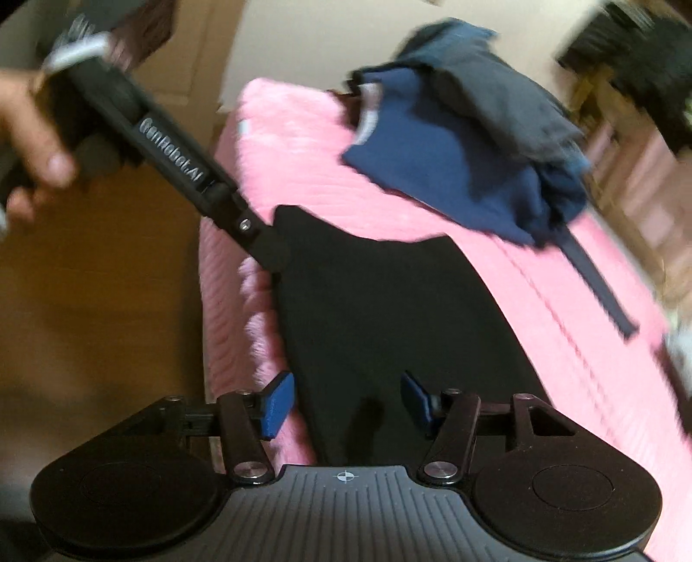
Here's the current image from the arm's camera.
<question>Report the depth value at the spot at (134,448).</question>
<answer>5.7 centimeters.</answer>
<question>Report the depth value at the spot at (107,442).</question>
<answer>5.6 centimeters.</answer>
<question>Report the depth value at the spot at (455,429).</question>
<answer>7.4 centimeters.</answer>
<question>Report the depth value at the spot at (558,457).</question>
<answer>5.3 centimeters.</answer>
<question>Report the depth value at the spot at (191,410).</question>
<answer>8.4 centimeters.</answer>
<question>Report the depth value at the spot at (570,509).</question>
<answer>3.7 centimeters.</answer>
